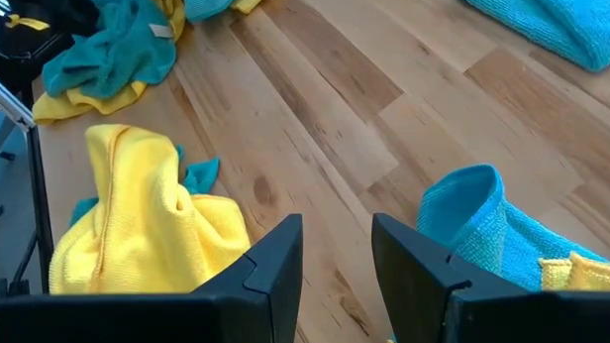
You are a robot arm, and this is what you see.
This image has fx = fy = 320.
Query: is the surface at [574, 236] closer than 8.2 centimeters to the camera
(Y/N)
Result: N.
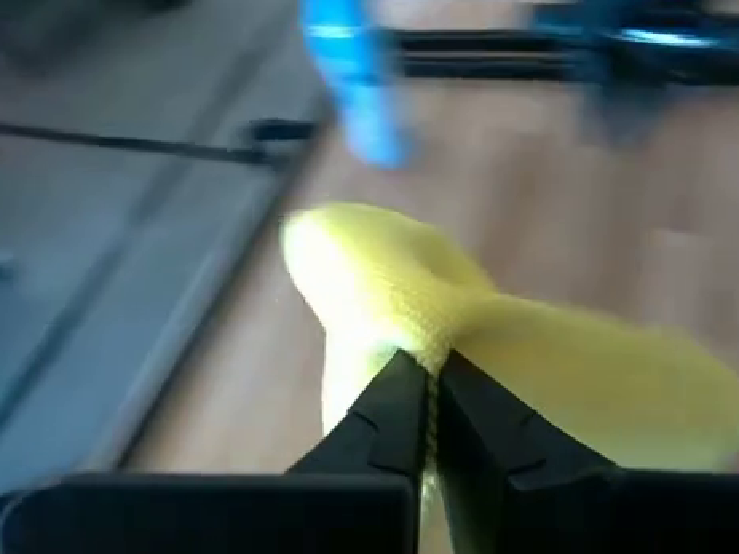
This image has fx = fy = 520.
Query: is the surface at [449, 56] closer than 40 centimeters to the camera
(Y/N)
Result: N.
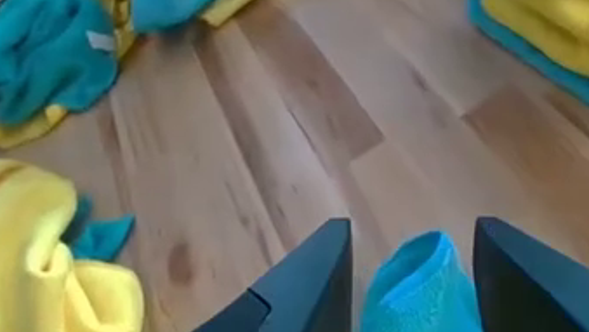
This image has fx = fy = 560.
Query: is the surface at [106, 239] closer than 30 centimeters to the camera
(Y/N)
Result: N.
